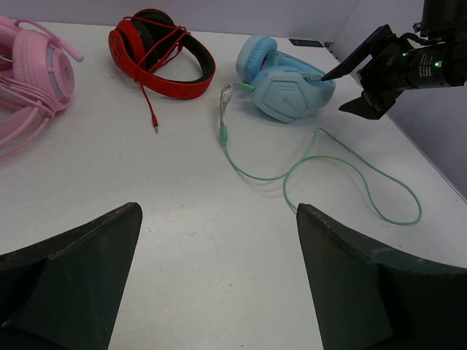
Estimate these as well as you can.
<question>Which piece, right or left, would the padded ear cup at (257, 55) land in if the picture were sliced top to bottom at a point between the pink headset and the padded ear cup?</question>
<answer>Right.</answer>
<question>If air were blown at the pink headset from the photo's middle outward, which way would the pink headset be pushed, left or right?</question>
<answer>Left.</answer>
